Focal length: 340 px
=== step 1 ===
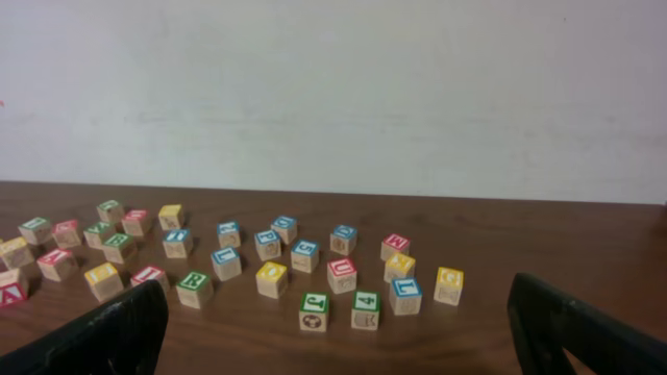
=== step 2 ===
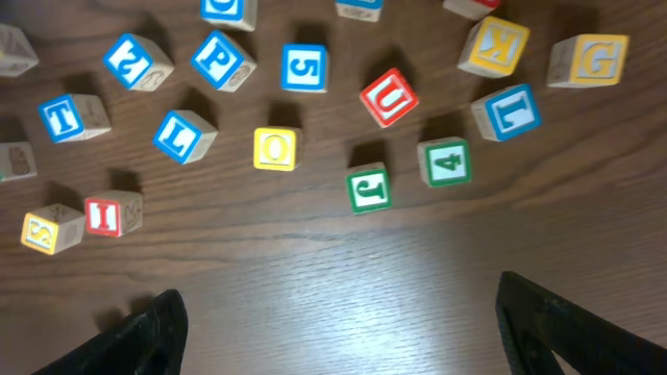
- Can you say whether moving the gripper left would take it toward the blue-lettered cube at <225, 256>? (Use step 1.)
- Yes
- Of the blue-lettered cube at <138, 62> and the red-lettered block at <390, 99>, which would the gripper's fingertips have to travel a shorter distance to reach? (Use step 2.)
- The red-lettered block
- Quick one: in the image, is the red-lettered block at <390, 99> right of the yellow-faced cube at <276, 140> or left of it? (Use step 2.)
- Right
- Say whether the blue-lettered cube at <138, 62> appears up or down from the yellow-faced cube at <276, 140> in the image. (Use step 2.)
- Up
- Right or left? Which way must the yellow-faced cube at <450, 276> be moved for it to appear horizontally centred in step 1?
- Left
